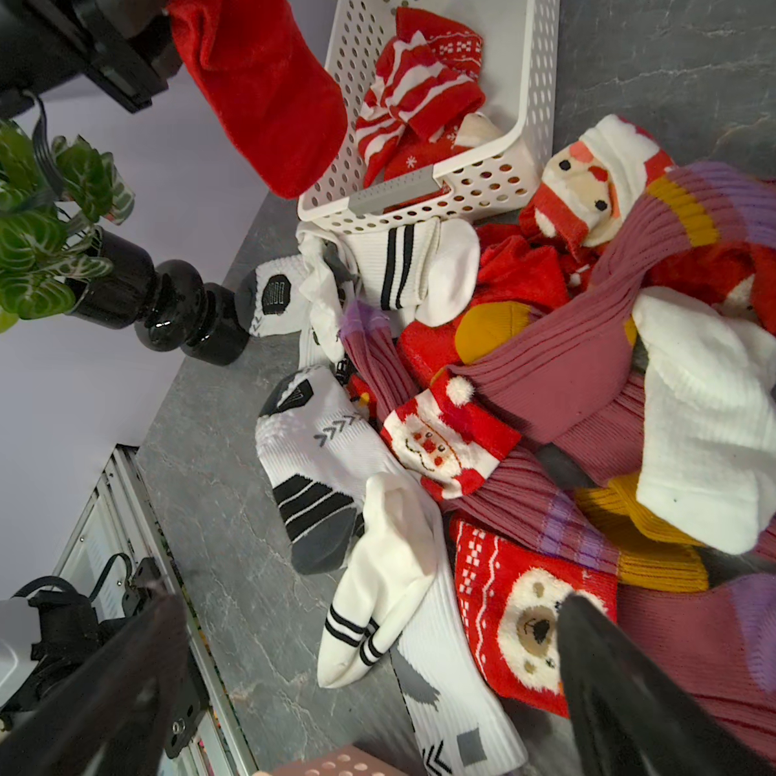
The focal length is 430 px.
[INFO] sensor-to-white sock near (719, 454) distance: 8.2 inches.
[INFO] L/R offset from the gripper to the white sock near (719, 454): Right 6.6 inches.
